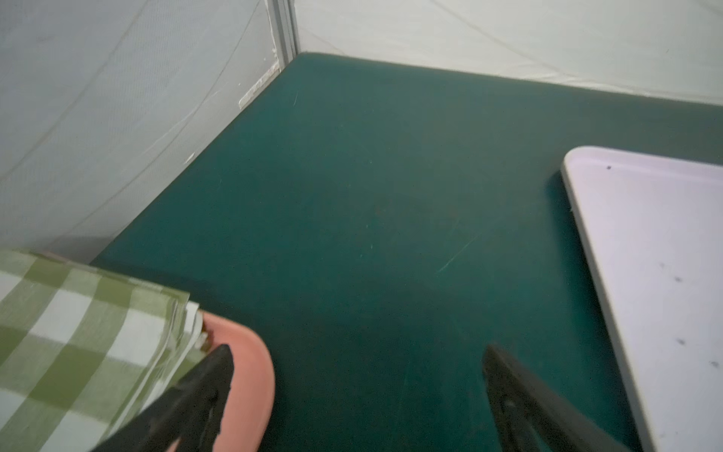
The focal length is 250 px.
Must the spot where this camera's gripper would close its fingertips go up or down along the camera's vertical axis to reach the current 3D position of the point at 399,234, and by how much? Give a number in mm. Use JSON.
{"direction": "up", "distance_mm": 39}

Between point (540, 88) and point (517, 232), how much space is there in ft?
0.812

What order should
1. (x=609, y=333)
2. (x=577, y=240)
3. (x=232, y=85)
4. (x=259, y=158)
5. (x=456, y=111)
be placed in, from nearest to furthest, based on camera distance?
(x=609, y=333)
(x=577, y=240)
(x=259, y=158)
(x=456, y=111)
(x=232, y=85)

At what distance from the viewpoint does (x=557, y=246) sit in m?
0.184

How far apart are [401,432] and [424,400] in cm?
1.7

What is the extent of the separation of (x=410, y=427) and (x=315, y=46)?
17.25 inches

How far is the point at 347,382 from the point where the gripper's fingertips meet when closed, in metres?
0.050

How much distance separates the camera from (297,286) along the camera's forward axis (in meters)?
0.169

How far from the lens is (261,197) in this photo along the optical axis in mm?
219

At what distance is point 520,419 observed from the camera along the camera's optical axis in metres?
0.081

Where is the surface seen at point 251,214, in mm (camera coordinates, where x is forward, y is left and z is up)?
(208, 87, 2)

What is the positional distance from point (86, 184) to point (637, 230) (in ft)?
1.515

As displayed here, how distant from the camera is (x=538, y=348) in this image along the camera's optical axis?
0.143 metres

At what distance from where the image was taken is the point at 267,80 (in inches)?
16.43

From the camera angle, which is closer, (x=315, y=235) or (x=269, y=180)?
(x=315, y=235)

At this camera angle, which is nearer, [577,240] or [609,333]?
[609,333]

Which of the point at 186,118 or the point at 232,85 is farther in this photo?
the point at 232,85

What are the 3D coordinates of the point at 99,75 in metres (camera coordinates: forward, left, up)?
(0.231, 0.236, 0.121)

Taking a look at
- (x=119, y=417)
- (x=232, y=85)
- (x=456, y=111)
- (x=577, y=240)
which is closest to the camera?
(x=119, y=417)

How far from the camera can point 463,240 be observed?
0.190 meters

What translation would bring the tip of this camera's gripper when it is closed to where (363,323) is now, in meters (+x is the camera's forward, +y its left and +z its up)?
(0.058, -0.003, -0.009)

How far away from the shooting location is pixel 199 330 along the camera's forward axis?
0.465ft

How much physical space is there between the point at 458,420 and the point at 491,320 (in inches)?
2.19

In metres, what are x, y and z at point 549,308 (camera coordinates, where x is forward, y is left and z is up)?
(0.157, -0.119, -0.053)

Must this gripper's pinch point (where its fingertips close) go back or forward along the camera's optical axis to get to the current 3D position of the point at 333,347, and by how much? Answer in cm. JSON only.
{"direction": "forward", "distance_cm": 5.0}

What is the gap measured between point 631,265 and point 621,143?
15.6 centimetres

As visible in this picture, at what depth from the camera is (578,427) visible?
0.060m
